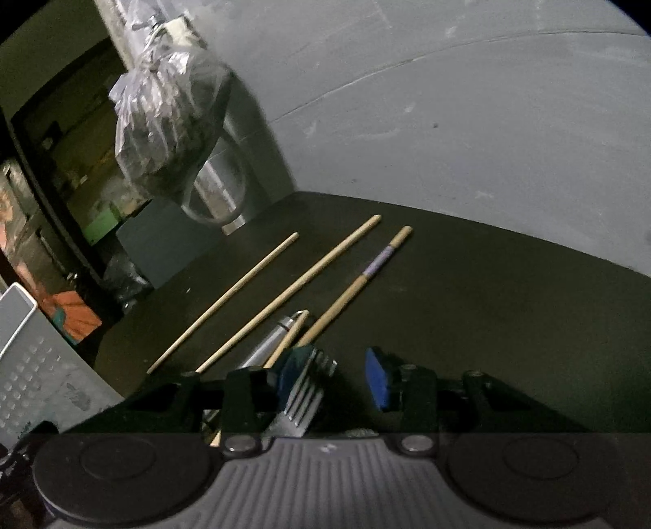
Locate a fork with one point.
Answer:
[307, 393]

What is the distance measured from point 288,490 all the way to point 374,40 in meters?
0.275

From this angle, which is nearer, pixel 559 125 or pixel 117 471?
pixel 117 471

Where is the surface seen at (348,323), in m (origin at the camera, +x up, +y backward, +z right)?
(-0.027, -0.211, 0.013)

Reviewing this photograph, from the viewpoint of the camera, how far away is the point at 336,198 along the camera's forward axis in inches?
16.70

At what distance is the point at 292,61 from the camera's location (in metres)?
0.285

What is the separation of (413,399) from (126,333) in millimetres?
492

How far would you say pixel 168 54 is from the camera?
32.9 centimetres

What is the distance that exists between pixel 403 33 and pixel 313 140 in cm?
24.0

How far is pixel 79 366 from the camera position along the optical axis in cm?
17.6

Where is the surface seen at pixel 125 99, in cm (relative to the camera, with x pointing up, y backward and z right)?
(30.3, -34.1, -33.6)

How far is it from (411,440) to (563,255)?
0.185 metres

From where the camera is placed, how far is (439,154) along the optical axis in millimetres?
225

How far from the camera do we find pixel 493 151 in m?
0.177

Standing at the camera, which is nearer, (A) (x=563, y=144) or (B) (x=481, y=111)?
(A) (x=563, y=144)

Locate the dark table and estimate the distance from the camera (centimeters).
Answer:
(488, 305), 16.5 centimeters

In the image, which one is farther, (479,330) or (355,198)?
(355,198)

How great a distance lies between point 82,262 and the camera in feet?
4.066

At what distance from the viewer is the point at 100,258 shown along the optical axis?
1493mm
